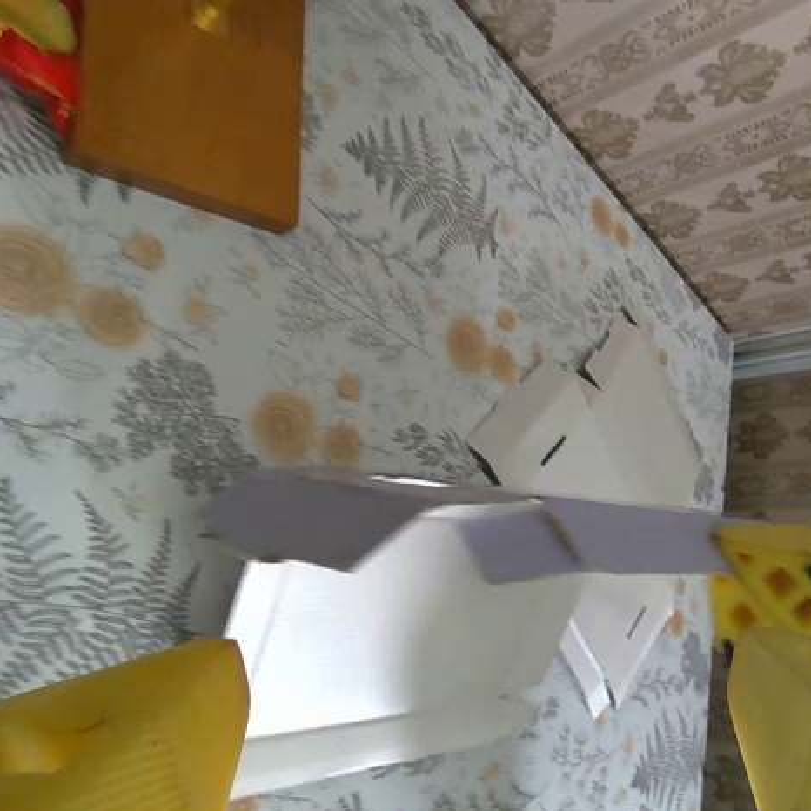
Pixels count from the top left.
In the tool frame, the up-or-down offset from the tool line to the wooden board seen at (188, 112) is 63mm up.
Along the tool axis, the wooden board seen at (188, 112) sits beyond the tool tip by 311mm.
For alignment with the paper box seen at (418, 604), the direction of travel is left.
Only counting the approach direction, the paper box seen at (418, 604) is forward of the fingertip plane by 233mm.
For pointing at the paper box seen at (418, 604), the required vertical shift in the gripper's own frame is down.
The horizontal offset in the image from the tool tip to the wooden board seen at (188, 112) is 151mm left.
